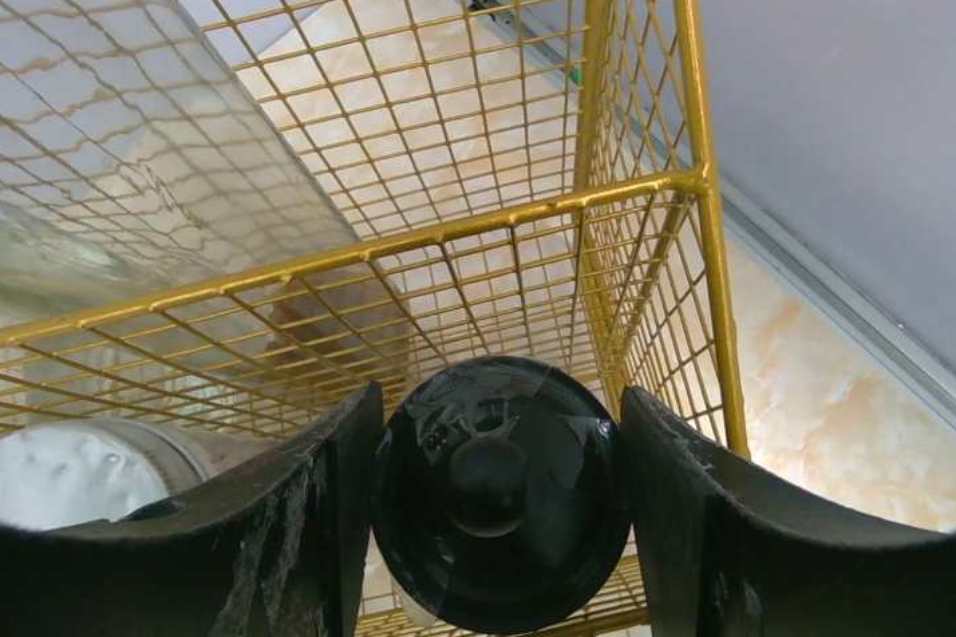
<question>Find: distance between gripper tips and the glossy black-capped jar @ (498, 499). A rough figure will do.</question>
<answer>4 centimetres</answer>
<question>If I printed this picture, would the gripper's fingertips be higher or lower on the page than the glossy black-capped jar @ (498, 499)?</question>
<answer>higher</answer>
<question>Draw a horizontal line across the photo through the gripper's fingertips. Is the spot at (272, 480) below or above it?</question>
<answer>below</answer>
